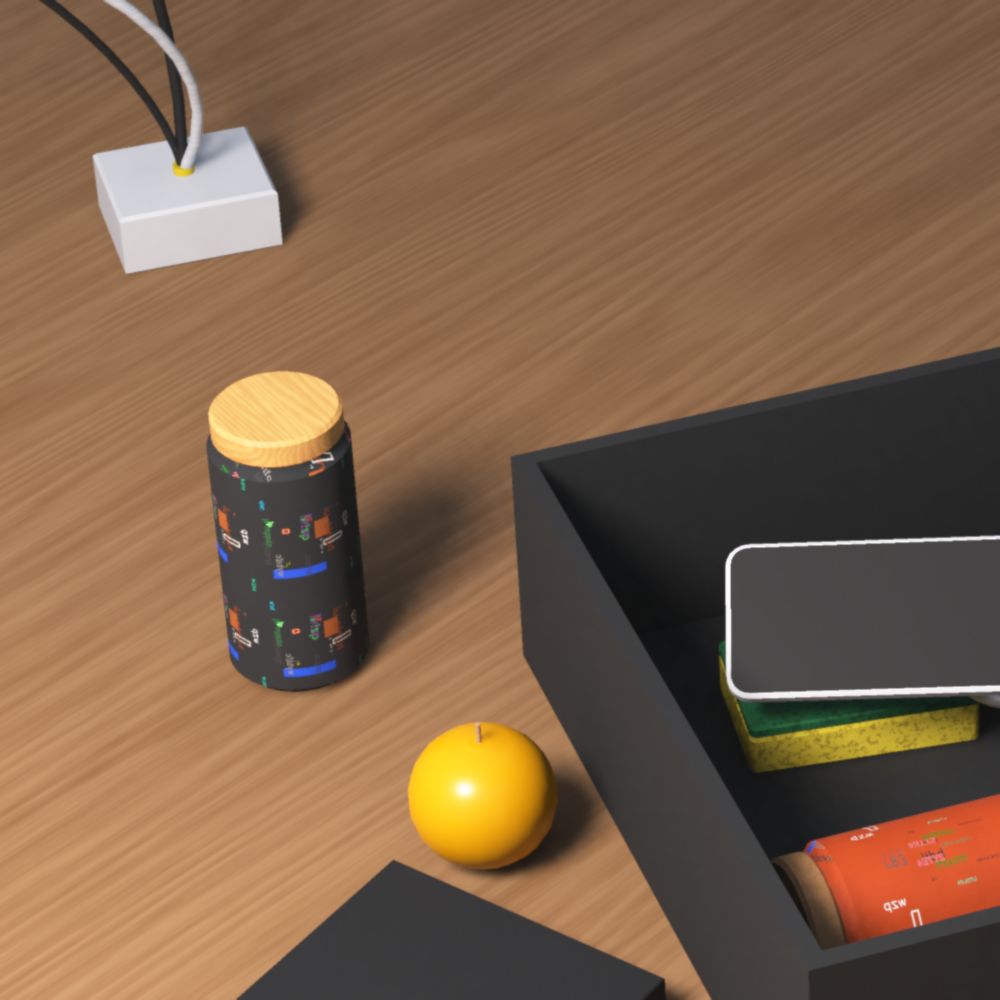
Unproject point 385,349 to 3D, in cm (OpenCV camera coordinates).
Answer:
(-6.3, -8.3, 240.2)

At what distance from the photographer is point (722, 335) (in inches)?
94.30

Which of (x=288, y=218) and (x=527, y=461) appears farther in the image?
(x=288, y=218)

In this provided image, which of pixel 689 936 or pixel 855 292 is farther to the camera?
pixel 855 292

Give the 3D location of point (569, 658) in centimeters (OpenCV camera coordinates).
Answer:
(3.3, 7.5, 207.1)

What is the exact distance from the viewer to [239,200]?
8.108ft

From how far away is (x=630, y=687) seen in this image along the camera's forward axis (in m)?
1.968

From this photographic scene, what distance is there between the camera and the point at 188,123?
261.8cm

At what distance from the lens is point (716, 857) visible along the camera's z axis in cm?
188.6

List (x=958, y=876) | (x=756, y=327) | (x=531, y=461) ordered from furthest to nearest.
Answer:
(x=756, y=327), (x=531, y=461), (x=958, y=876)

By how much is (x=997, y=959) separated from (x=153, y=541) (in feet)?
2.029

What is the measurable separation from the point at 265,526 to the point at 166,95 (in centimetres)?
62.3

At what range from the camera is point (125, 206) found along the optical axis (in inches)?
97.20

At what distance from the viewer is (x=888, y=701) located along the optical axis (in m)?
2.070

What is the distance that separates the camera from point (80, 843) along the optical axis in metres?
2.064

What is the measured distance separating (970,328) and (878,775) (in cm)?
39.8

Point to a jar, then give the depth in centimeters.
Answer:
(287,531), 208.9 centimeters

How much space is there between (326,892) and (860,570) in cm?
29.3
